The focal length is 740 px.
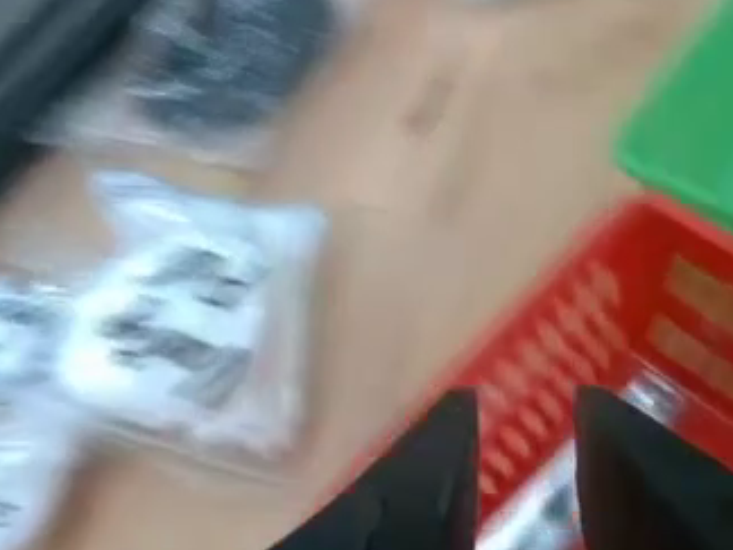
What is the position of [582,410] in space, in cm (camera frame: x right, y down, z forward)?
(2.9, 1.8, 9.4)

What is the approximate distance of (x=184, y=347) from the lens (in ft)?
0.700

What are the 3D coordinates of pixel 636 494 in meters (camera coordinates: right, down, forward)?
(0.029, 0.023, 0.074)

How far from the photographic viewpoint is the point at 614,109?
262mm

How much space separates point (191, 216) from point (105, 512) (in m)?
0.094

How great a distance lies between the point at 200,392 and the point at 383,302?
6.6cm

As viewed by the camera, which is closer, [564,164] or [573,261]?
[573,261]

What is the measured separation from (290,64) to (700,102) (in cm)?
16.6

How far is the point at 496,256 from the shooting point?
243 millimetres

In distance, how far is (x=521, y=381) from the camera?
0.176 metres

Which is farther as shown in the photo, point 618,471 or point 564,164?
point 564,164

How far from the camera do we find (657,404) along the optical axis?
19.8 cm

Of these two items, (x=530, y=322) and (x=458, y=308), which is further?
(x=458, y=308)

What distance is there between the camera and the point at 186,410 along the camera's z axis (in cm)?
21.1

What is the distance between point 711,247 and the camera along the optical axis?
0.540ft

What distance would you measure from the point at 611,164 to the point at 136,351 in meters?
0.165

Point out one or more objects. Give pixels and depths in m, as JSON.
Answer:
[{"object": "silvery tube", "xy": [521, 537], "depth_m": 0.185}]

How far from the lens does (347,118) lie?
29.2cm
